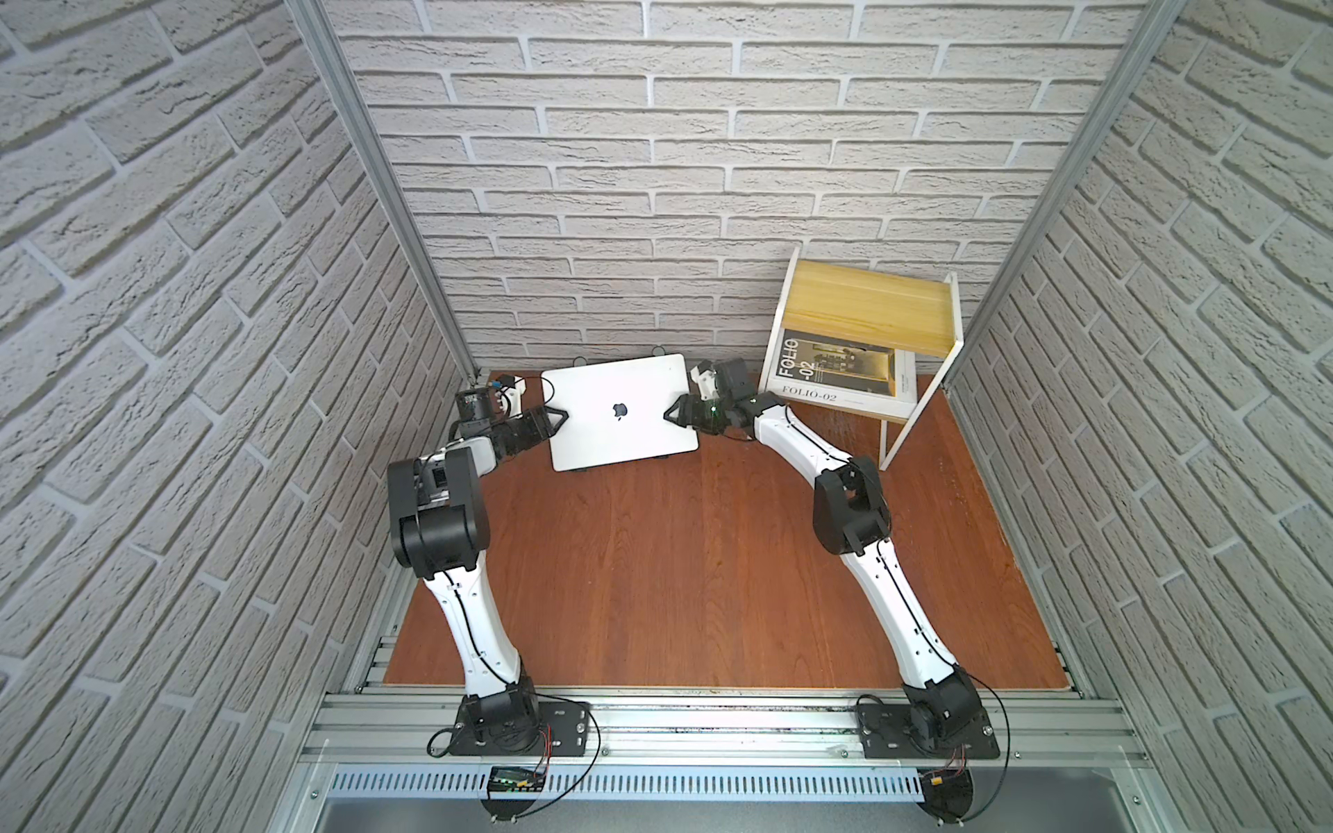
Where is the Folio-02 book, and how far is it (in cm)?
(808, 367), 96.6 cm
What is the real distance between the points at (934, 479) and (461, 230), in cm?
107.7
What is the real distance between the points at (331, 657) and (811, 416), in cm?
99.8
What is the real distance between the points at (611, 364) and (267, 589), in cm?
66.4
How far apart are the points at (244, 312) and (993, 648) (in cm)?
119.1
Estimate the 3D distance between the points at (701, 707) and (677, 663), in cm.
7.2
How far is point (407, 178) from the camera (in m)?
0.91
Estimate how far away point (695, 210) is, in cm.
94.7
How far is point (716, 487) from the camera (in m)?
1.03
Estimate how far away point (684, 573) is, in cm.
91.5
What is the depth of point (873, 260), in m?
1.03
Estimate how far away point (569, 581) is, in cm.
91.0
